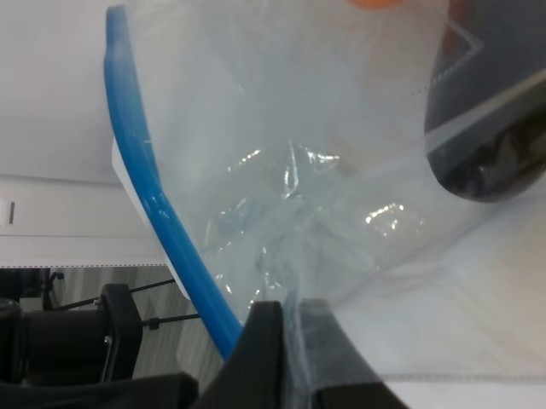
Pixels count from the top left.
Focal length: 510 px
Operator: Figure out whether the point at x=49, y=24 or the point at x=62, y=348 is nearer the camera.
Robot: Depth-wise, of the point at x=62, y=348 and the point at x=49, y=24, the nearer is the point at x=62, y=348.
Operator: Figure out whether the point at x=92, y=20 or the point at x=66, y=206 is nearer the camera.
Robot: Depth-wise, of the point at x=66, y=206 and the point at x=92, y=20, the nearer is the point at x=92, y=20.
Operator: Figure out whether the point at x=24, y=141 or the point at x=70, y=324 is nearer the camera.
Robot: Depth-wise, of the point at x=70, y=324 and the point at x=24, y=141, the nearer is the point at x=70, y=324.
